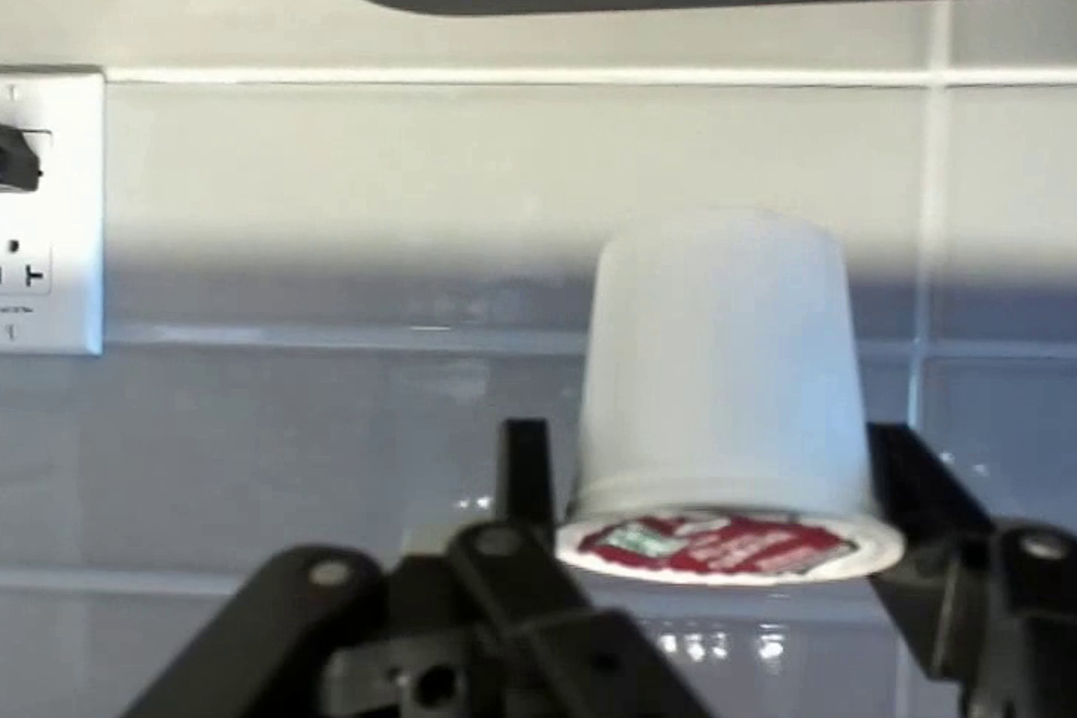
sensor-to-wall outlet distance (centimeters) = 44.1
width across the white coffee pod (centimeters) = 4.1
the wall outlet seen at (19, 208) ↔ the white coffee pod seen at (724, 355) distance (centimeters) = 37.4
